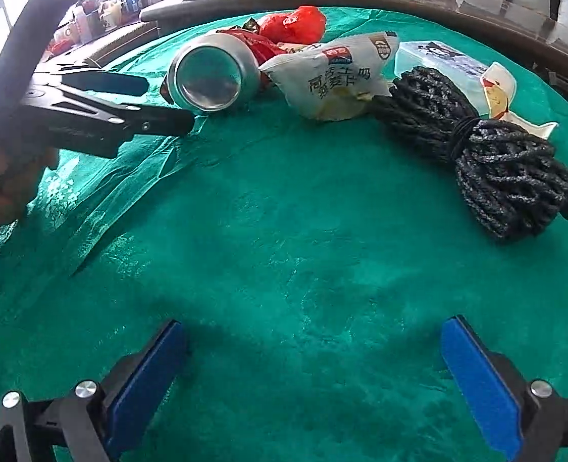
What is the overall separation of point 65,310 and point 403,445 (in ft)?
0.52

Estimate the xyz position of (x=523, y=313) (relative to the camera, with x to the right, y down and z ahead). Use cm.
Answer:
(10.2, 3.5, 10.1)

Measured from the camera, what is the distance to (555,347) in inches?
3.48

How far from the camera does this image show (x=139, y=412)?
0.07m

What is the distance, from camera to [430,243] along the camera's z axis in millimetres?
129

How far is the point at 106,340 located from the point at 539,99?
0.40 m

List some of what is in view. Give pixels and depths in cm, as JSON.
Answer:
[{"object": "white snack bag", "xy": [338, 76], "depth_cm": 16.1}]

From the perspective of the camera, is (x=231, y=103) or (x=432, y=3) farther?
(x=432, y=3)

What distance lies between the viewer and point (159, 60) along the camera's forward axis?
32.7 cm

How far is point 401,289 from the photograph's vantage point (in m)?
0.12

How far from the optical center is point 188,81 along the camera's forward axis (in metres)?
0.19

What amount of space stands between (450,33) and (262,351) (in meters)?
0.47

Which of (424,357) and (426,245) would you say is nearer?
(424,357)

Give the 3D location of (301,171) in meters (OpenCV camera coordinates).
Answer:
(0.009, -0.032, 0.165)

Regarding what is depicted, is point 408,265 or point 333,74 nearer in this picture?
point 408,265

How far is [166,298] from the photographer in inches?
4.90

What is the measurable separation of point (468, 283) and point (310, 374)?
7.6 cm

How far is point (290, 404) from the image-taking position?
0.10m
